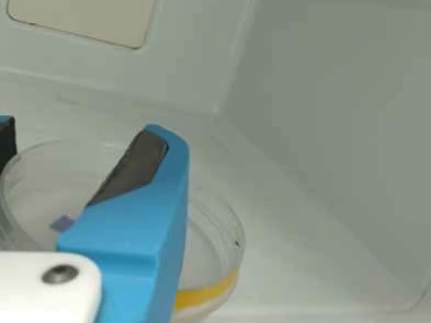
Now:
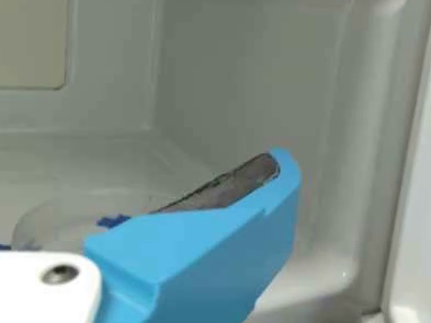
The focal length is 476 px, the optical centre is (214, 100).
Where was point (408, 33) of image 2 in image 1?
out of view
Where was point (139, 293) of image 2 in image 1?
moved
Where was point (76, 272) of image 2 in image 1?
on the gripper
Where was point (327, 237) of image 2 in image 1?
out of view
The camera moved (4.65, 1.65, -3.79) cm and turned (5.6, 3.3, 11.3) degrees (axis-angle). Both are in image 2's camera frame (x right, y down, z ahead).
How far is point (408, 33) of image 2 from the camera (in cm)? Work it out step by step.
In image 1: out of view, so can't triangulate
Depth ≈ 20.5 cm
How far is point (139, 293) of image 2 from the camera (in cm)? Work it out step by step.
In image 1: it moved, so can't triangulate
Depth ≈ 7.1 cm
